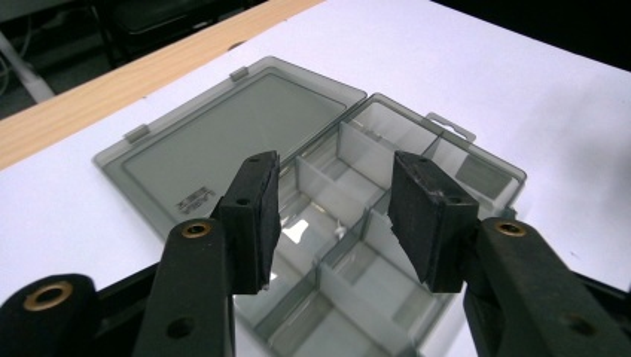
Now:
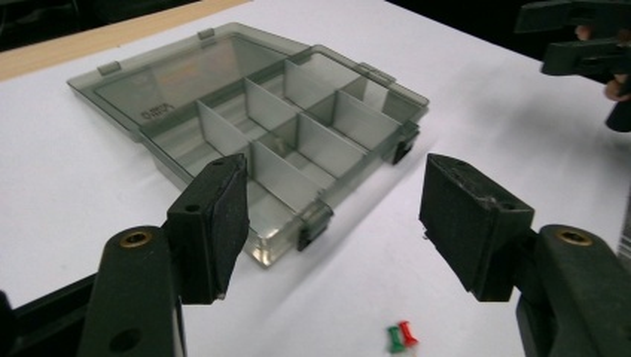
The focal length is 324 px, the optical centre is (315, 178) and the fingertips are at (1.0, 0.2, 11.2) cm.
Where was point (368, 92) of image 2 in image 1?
[440, 153]
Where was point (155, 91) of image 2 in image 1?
[190, 163]
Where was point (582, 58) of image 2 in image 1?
out of view
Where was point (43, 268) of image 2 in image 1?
out of view
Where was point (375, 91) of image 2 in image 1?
[451, 152]
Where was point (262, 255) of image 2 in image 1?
out of view
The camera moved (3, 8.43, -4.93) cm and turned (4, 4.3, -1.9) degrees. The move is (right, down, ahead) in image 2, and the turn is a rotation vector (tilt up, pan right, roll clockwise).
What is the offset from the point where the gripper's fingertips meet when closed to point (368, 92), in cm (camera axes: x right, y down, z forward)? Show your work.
In image 1: (440, 153)
Lens distortion: small
With the camera's turn undone = (440, 153) rotated by (-4, -4.3, 1.9) degrees = (413, 180)
Disparity in y = 180 - 92 = 88 px
Pixels from centre = 180 - 178 = 2 px
Depth = (focal length * move down - pixels from centre * move ahead) / disparity = (324 * 8.43 - 2 * (-4.93)) / 88 = (2731.32 - (-9.86)) / 88 = 2741.18 / 88 = 31.1 cm
Right of the camera = (x - centre x) * depth / focal length = (368 - 315) * 31.1 / 324 = 5.1 cm
Down from the camera = (y - centre y) * depth / focal length = (92 - 178) * 31.1 / 324 = -8.3 cm
From the fingertips = (right, down, depth) - fingertips = (5.1, -8.3, 31.1) - (1.0, 0.2, 11.2) = (4.1, -8.5, 19.9) cm
Is that point where the fingertips would close? no
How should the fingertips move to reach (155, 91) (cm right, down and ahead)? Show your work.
In image 1: (190, 163)
Lens distortion: small
With the camera's turn undone = (190, 163) rotated by (-4, -4.3, 1.9) degrees = (162, 181)
Disparity in y = 181 - 91 = 90 px
Pixels from centre = 181 - 178 = 3 px
Depth = (focal length * move down - pixels from centre * move ahead) / disparity = (324 * 8.43 - 3 * (-4.93)) / 90 = (2731.32 - (-14.79)) / 90 = 2746.11 / 90 = 30.5 cm
Right of the camera: about -15.1 cm
Down from the camera: about -8.3 cm
From the fingertips = (right, down, depth) - fingertips = (-15.1, -8.3, 30.5) - (1.0, 0.2, 11.2) = (-16.1, -8.5, 19.3) cm
Is that point where the fingertips would close? no
